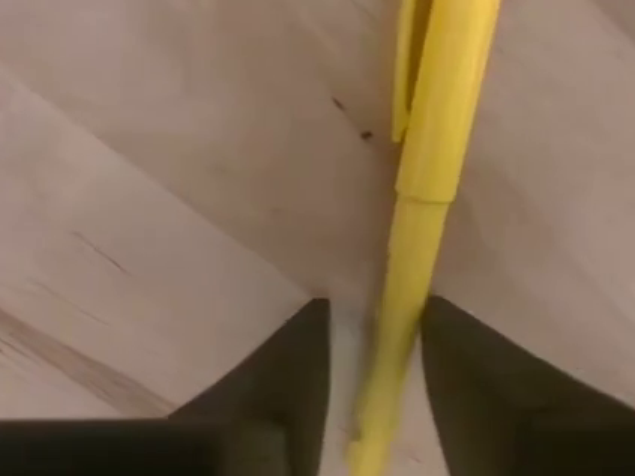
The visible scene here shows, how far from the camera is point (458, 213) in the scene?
0.318ft

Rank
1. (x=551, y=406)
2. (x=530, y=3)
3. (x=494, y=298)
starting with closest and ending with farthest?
(x=551, y=406) → (x=530, y=3) → (x=494, y=298)

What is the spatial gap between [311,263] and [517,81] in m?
0.052

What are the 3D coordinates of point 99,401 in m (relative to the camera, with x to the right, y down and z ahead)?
(-0.049, 0.037, 0.111)

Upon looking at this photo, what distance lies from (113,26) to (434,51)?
0.178 feet

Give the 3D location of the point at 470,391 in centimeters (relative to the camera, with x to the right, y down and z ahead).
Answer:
(2.5, 2.5, 7.8)

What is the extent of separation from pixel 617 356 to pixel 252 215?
8.9 centimetres

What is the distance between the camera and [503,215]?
3.82 inches

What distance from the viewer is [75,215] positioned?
95 mm

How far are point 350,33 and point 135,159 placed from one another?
45 millimetres

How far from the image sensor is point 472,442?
0.078 m

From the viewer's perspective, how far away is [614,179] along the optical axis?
0.095 m

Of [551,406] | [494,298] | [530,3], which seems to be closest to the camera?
[551,406]

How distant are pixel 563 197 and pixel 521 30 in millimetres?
33

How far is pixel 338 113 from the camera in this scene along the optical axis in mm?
89

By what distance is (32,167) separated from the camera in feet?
0.301

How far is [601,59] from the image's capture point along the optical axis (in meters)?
0.086

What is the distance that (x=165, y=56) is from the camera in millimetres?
85

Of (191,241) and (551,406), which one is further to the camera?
(191,241)

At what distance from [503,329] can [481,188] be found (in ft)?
0.110

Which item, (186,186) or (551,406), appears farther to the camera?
(186,186)

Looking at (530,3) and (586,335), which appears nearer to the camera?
(530,3)

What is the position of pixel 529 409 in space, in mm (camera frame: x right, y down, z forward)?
(27, 22, 61)
